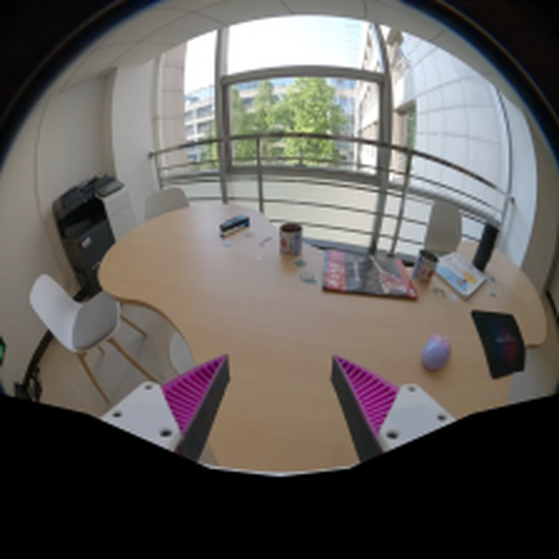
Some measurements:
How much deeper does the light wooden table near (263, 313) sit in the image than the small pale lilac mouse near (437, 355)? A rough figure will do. Approx. 17 cm.
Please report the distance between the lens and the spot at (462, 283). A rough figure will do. Approx. 55 cm.
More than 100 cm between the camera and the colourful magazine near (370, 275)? No.
